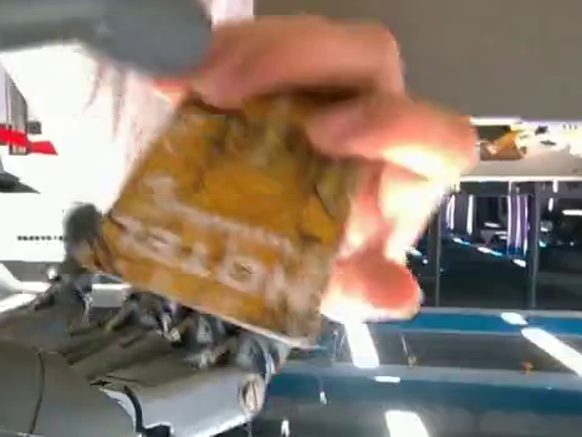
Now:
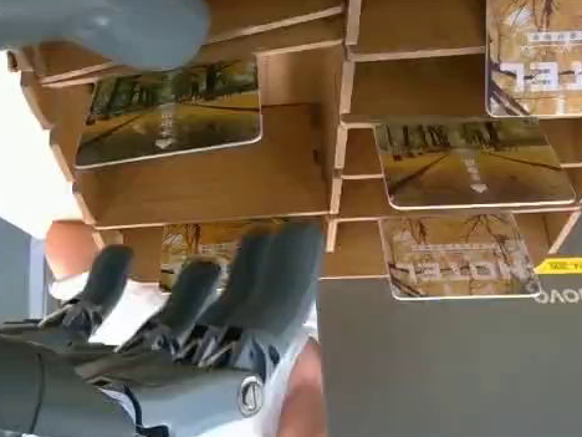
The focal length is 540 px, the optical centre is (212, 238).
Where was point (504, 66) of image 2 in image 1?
out of view
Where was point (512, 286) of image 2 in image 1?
out of view
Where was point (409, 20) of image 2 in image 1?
out of view
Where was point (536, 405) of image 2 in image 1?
[514, 32]
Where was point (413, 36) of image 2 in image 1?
out of view
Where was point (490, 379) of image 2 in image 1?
[462, 2]
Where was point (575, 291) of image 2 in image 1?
out of view
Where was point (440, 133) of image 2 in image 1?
out of view
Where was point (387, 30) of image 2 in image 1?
out of view
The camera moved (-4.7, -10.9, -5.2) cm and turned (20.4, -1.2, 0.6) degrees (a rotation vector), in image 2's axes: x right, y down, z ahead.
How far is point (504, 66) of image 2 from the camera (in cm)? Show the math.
Same point in image 1: out of view, so can't triangulate
Estimated depth ≈ 15.7 cm
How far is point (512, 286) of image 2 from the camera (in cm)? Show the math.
Same point in image 1: out of view, so can't triangulate
Estimated depth ≈ 19.8 cm
